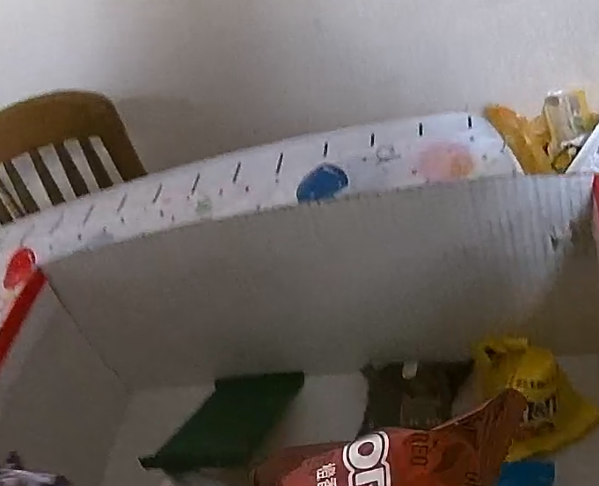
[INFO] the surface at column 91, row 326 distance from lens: 350 mm
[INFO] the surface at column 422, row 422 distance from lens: 260 mm
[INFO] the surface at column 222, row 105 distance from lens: 1253 mm
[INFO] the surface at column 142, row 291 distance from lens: 326 mm
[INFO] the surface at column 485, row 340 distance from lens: 296 mm
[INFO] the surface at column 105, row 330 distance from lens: 349 mm
